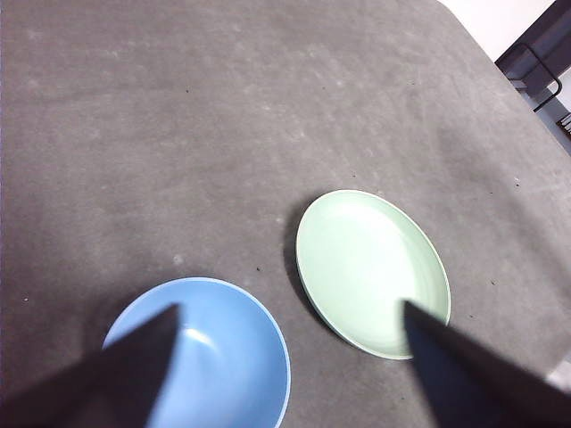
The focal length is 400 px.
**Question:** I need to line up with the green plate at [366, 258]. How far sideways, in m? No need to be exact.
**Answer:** Should be 0.09 m to the right.

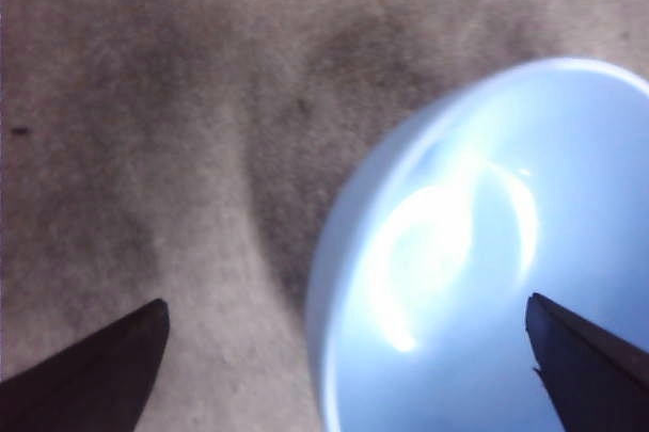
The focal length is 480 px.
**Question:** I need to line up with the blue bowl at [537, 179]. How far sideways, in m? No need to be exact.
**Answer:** Should be 0.07 m to the right.

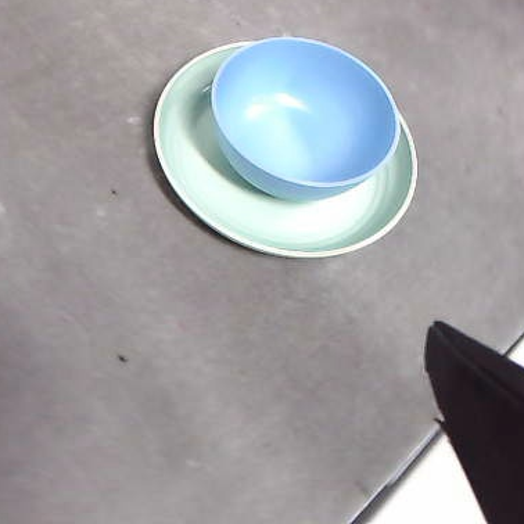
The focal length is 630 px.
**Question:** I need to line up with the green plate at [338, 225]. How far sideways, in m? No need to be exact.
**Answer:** Should be 0.10 m to the right.

